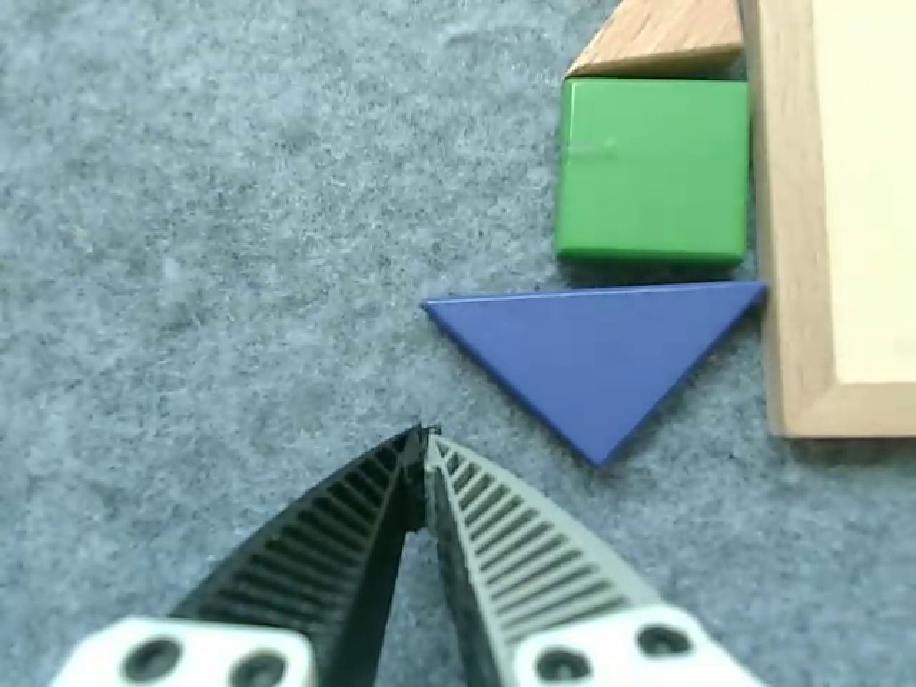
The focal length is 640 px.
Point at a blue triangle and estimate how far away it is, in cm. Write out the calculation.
Pixel: (601, 352)
Opposite edges: (593, 290), (603, 461)
Size in pixels = sqrt((603 - 593)^2 + (461 - 290)^2) = 171 px
Real size: about 3.1 cm
Depth = focal length * real size / size in pixels = 640 * 3.1 / 171 = 11.6 cm
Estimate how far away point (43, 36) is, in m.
0.14
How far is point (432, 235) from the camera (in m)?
0.13
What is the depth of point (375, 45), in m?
0.13
